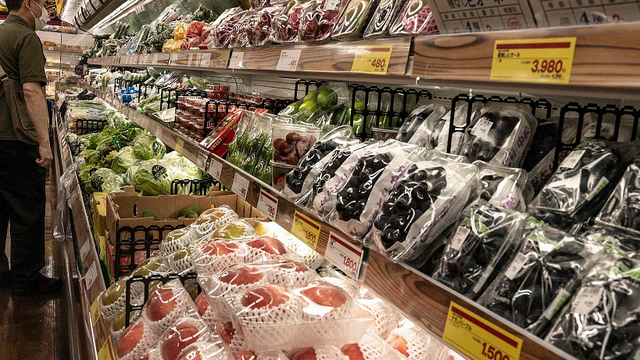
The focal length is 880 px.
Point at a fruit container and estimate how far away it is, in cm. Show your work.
Location: (292, 142)
Edges: (273, 153), (317, 127)
Span in pixels = sqrt((317 - 273)^2 + (153 - 127)^2) = 51 px
Real span ≈ 11.0 cm
Depth = focal length * real span / span in pixels = 880 * 11.0 / 51 = 189.8 cm
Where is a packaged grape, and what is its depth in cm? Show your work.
Location: (540, 278)
Edges: (501, 315), (582, 237)
Span in pixels = sqrt((582 - 501)^2 + (315 - 237)^2) = 112 px
Real span ≈ 16.3 cm
Depth = focal length * real span / span in pixels = 880 * 16.3 / 112 = 128.1 cm
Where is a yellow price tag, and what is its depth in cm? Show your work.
Location: (534, 60)
Edges: (491, 63), (573, 58)
Span in pixels = sqrt((573 - 491)^2 + (63 - 58)^2) = 82 px
Real span ≈ 11.6 cm
Depth = focal length * real span / span in pixels = 880 * 11.6 / 82 = 124.5 cm
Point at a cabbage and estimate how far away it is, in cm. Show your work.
Location: (152, 178)
Edges: (135, 171), (170, 185)
Span in pixels = sqrt((170 - 135)^2 + (185 - 171)^2) = 38 px
Real span ≈ 14.2 cm
Depth = focal length * real span / span in pixels = 880 * 14.2 / 38 = 328.8 cm
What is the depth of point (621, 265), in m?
1.22
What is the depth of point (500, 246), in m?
1.33
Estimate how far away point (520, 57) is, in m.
1.26
